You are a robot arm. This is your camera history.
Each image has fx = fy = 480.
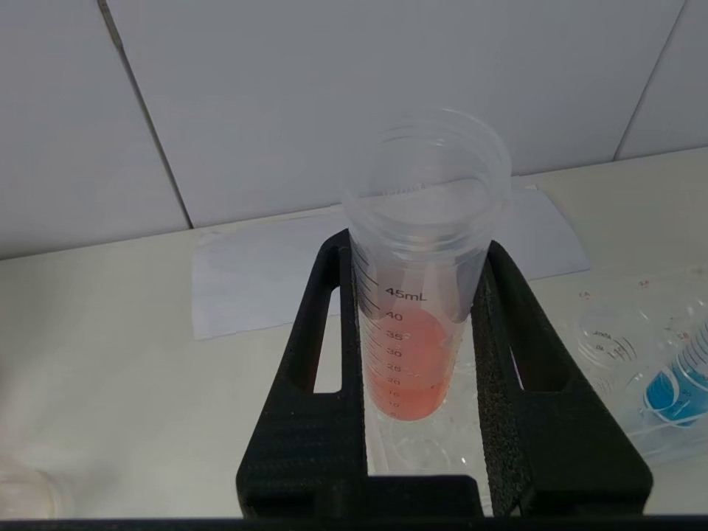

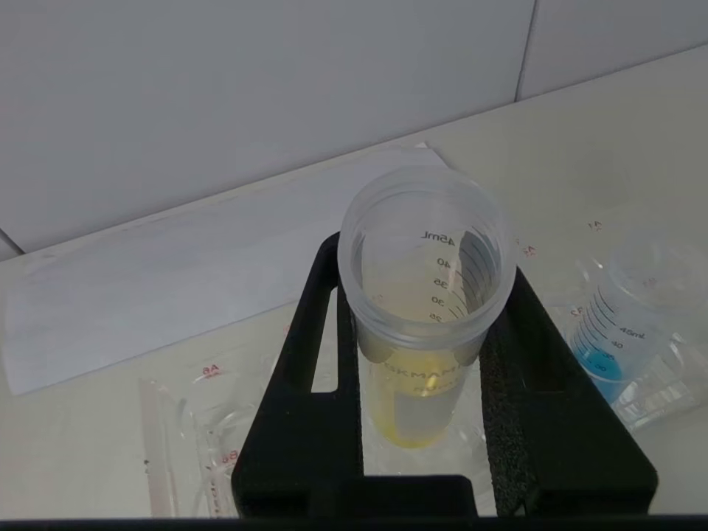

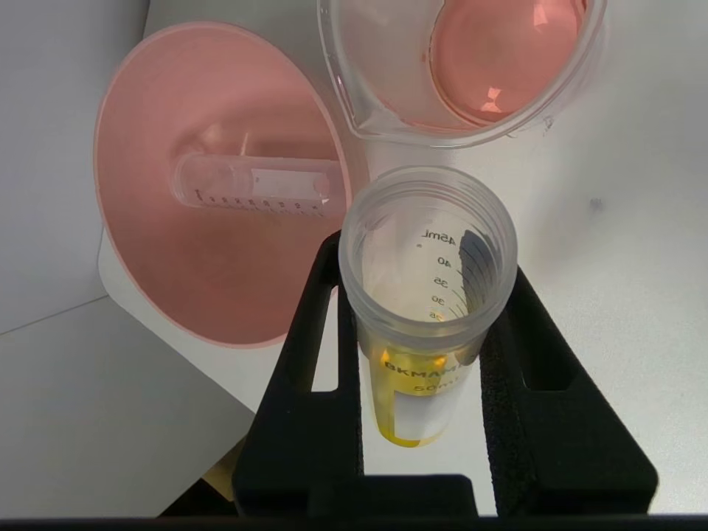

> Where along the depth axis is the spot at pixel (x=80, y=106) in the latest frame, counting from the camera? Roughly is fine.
30 cm
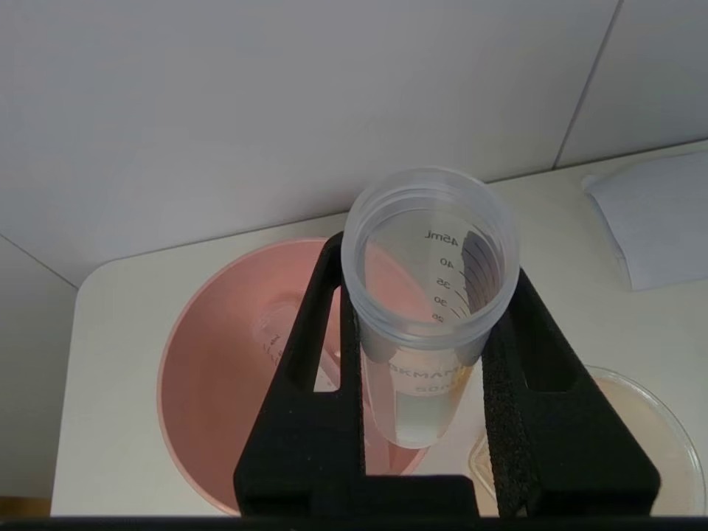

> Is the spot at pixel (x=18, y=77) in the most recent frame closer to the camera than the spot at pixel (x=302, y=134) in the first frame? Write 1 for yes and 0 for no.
1
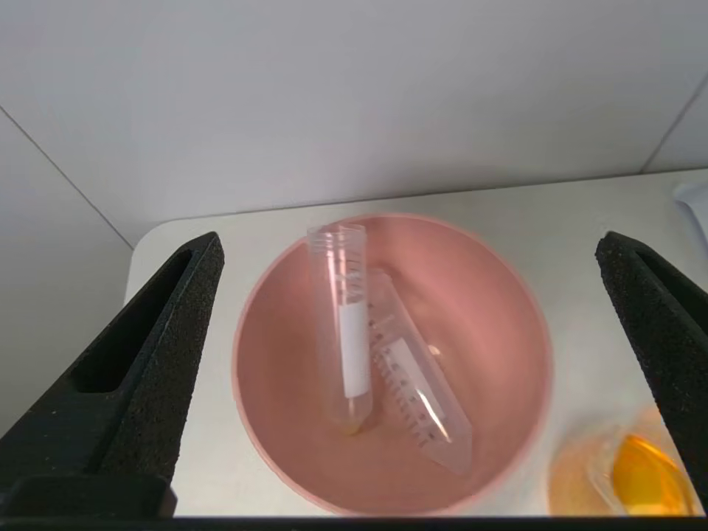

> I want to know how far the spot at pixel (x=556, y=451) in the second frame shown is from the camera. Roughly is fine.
7 cm
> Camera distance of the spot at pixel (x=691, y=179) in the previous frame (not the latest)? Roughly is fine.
35 cm
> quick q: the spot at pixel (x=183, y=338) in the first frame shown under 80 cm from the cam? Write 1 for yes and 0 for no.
1
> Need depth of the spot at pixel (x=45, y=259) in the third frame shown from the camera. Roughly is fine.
34 cm
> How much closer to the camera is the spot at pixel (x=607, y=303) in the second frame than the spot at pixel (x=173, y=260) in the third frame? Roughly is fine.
12 cm
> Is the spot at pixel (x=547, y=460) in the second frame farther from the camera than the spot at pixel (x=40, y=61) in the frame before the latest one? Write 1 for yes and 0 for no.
0
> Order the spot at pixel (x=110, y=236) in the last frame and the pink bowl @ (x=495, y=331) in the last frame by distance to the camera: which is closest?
the pink bowl @ (x=495, y=331) in the last frame
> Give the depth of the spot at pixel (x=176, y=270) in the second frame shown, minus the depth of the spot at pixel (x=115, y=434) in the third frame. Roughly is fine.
-22 cm
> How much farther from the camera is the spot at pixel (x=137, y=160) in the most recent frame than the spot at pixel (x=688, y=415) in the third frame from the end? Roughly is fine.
7 cm
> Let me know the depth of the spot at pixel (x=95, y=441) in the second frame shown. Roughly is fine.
25 cm
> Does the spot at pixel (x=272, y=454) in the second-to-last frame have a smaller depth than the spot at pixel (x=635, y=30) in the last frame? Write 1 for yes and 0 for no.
1
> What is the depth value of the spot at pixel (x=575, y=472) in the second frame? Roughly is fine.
6 cm
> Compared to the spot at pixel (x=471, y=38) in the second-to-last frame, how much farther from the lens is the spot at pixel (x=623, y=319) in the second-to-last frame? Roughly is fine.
5 cm
